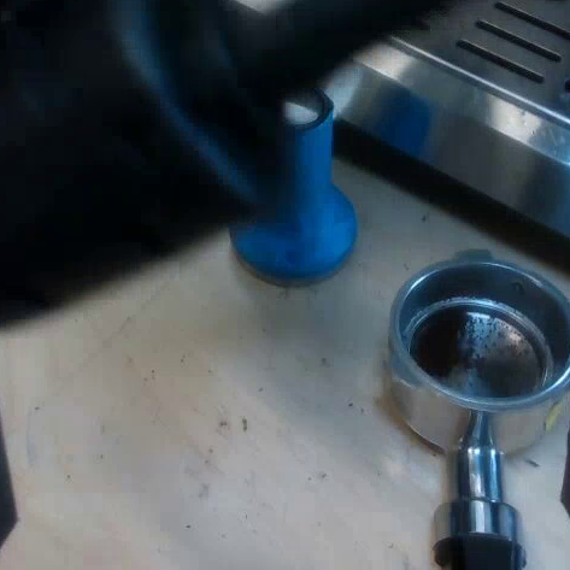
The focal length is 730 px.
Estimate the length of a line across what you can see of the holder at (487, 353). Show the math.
Physical span ≈ 4.8 cm
Opposite edges: (400, 410), (560, 410)
Span in the image = 560 - 400 = 160 px
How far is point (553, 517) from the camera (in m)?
0.236
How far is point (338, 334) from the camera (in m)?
0.273
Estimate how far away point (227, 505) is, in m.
0.235
